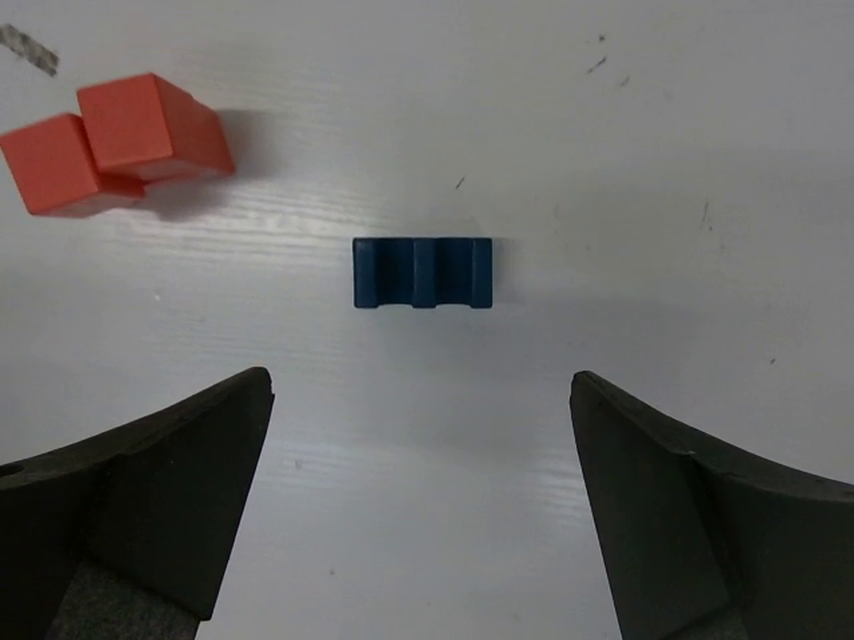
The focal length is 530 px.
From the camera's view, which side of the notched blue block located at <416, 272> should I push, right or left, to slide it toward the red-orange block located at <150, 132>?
Right.

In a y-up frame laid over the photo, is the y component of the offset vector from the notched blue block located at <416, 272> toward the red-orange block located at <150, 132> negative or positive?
Positive.

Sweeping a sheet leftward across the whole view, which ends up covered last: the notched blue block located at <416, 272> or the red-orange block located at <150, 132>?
The red-orange block.

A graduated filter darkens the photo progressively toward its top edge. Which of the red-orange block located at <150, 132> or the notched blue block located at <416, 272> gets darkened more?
The red-orange block.

